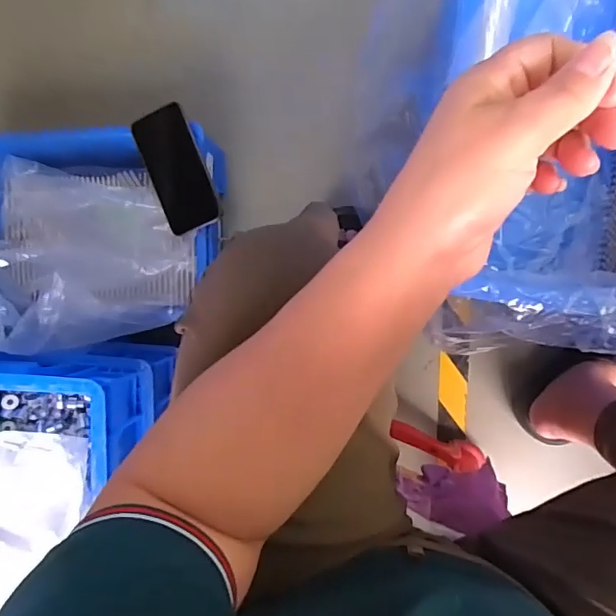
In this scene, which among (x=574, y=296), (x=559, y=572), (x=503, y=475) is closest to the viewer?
(x=559, y=572)

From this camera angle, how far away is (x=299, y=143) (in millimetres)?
1061

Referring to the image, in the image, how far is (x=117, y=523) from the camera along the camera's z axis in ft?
0.80

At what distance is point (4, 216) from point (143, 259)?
0.23 metres

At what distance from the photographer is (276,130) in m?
1.03

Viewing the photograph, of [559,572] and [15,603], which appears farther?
[559,572]

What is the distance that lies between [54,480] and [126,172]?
1.375 ft

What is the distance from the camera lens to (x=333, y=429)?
265mm

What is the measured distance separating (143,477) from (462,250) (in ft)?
0.67

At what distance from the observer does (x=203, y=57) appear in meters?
0.90

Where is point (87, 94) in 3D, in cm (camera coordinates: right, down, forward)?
(-34.8, -33.8, 77.1)

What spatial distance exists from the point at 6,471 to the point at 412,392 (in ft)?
1.74

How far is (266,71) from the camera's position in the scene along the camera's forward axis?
983 millimetres

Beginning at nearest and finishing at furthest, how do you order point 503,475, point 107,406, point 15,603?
point 15,603 < point 107,406 < point 503,475

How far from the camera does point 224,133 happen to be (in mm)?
972

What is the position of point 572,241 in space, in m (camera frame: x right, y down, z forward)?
(0.277, -0.070, 0.511)

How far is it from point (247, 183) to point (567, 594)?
0.86 m

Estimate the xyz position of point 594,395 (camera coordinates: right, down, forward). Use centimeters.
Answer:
(35.5, 10.9, 60.6)

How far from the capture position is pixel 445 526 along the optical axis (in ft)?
1.67

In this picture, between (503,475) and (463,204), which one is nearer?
(463,204)

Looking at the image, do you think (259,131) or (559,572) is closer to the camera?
(559,572)

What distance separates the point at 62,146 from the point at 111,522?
2.284 ft

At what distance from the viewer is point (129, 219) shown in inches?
25.36
